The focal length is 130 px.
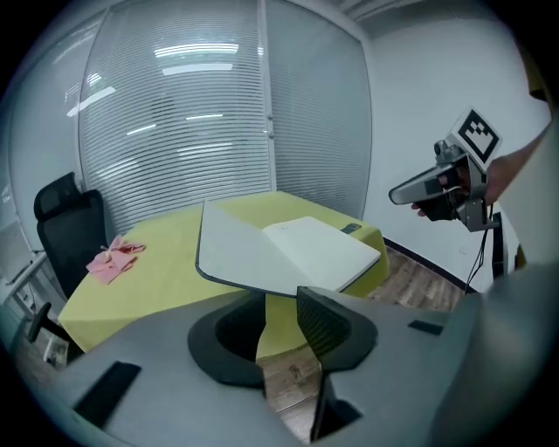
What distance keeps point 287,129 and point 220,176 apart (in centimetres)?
47.9

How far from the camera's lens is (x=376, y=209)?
1271 millimetres

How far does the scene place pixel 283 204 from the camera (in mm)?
510

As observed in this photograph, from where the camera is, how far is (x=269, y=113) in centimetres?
59.1

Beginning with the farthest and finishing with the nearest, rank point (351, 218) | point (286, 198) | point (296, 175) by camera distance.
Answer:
point (296, 175) > point (286, 198) > point (351, 218)

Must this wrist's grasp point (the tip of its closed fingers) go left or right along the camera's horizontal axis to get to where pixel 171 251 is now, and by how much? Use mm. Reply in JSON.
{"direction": "left", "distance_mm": 258}

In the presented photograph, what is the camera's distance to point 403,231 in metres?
1.100

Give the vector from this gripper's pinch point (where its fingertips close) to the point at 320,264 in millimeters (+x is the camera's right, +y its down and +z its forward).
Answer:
(53, 8, 78)

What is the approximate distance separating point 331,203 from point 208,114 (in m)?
1.035

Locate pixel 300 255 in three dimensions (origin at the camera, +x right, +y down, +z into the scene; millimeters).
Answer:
(32, 52, 210)

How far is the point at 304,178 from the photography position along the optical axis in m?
0.855

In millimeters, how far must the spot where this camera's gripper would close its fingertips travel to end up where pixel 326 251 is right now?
124

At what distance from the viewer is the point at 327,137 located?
2.699 ft

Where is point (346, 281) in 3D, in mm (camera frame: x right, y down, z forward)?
(87, 77, 155)

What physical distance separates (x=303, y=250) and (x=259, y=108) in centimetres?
75.8

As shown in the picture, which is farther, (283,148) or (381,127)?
(381,127)

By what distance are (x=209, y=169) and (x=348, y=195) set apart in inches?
44.93

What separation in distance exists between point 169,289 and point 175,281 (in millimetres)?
17

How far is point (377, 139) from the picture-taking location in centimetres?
100.2

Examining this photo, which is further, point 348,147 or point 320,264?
point 348,147

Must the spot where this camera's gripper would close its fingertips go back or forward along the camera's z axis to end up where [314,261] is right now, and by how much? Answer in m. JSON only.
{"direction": "forward", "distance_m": 0.084}

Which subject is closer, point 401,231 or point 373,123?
point 373,123

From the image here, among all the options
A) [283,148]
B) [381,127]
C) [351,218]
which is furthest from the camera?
[381,127]

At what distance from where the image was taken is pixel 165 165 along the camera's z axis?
46.7cm

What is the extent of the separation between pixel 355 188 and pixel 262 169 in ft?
3.077

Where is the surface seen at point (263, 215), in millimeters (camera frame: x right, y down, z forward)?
(-54, -26, 417)

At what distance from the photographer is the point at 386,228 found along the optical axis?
49.01 inches
